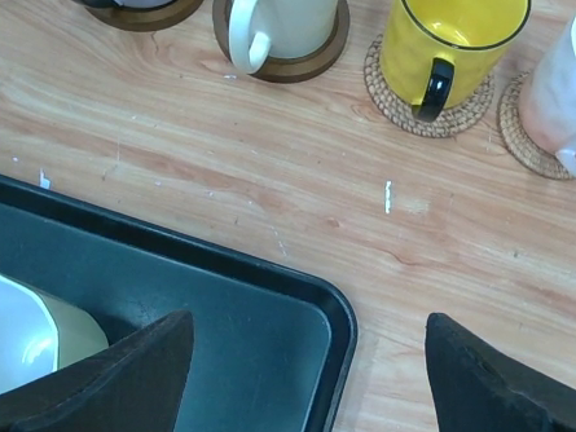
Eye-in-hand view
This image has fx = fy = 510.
measured depth of the tan woven coaster at [386, 91] (inches) = 15.8
TCP advance needed to reach the dark brown coaster at [330, 52] (inches) = 11.8
the tan woven coaster at [386, 91] side relative to gripper (left/right) = right
the dark brown coaster at [330, 52] horizontal offset from tool tip (inches; use signs: + is right) = +0.3
